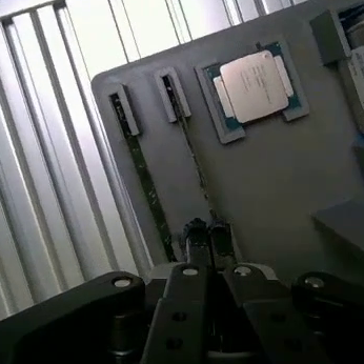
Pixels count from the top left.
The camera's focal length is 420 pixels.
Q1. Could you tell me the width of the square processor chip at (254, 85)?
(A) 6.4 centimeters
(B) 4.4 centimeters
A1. (B)

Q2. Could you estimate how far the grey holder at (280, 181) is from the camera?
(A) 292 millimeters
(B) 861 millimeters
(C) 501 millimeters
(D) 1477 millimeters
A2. (A)

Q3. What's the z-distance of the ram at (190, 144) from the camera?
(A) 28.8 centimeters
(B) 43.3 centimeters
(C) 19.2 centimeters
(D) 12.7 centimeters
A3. (A)

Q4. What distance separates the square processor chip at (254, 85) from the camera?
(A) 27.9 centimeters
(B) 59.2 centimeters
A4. (A)

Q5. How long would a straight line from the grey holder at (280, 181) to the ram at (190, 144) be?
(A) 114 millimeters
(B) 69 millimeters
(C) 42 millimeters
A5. (B)

